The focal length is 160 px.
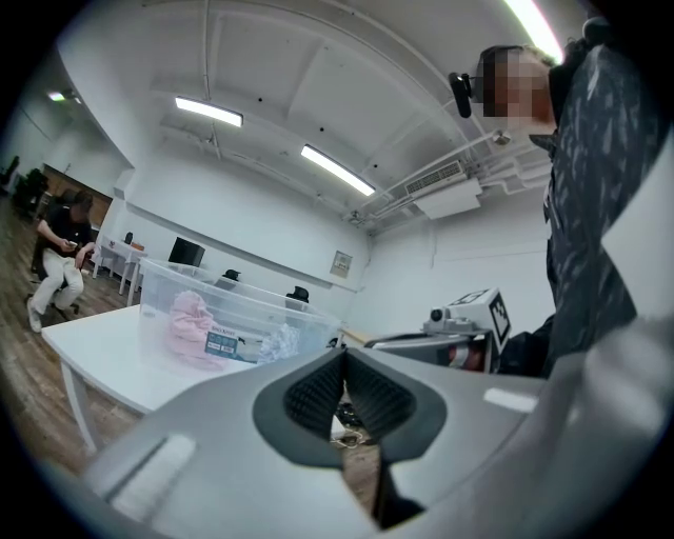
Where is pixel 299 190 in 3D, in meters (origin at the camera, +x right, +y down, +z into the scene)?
(-0.885, -1.687, 3.127)

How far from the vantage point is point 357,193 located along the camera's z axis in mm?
3085

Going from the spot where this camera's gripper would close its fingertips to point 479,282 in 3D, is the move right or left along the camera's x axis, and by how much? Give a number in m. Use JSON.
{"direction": "right", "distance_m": 1.778}

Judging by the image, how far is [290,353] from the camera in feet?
1.45

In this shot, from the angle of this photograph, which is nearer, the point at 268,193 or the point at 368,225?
the point at 268,193

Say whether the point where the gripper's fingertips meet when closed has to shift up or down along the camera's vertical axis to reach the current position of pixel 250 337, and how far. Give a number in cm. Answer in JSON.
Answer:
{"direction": "down", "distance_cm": 13.7}

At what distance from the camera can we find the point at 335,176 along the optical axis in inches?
109.70

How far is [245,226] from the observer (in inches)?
107.00

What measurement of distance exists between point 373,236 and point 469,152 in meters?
2.79

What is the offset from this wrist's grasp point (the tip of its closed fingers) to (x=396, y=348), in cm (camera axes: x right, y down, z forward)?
(3.9, 1.5, 1.3)

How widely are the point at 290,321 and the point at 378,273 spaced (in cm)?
312.4

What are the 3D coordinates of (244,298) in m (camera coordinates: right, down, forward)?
(-0.250, 0.077, 0.373)

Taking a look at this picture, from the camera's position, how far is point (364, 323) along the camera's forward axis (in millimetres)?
3169

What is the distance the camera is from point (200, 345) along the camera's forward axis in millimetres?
326

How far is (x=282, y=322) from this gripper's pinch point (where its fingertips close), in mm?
375

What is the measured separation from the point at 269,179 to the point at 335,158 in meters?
1.58

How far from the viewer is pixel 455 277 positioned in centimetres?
198.8

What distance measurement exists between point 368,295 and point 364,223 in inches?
65.60

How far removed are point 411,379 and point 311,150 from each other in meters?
2.35

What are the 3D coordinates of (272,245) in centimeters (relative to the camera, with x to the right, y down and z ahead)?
(-134.5, -45.4, 294.3)

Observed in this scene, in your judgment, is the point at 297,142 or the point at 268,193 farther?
the point at 268,193

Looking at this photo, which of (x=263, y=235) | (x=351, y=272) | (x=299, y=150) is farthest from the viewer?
(x=351, y=272)

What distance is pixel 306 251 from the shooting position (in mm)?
3259

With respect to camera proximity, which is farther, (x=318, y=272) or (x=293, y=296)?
(x=318, y=272)

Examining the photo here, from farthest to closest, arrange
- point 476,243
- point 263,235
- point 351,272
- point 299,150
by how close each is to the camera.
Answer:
point 351,272 > point 263,235 > point 299,150 > point 476,243

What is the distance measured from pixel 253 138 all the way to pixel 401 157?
2.56m

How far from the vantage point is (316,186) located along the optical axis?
115.18 inches
